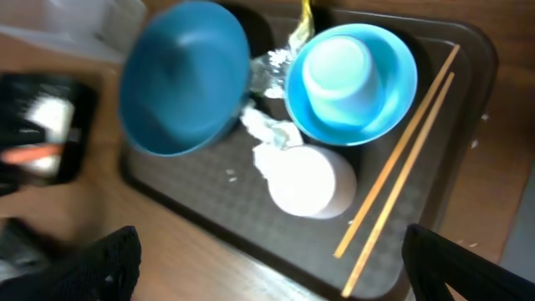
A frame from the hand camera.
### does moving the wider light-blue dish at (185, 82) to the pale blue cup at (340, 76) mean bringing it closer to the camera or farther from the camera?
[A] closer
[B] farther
[A] closer

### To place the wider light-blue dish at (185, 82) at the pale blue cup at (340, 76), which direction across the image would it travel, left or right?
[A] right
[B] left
[A] right

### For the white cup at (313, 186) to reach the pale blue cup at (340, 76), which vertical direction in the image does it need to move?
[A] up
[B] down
[A] up

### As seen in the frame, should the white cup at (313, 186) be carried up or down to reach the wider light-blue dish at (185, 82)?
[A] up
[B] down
[A] up

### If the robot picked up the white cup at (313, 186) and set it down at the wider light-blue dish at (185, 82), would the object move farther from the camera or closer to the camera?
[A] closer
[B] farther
[B] farther

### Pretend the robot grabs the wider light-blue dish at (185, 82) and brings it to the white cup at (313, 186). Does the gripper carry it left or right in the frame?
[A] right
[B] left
[A] right

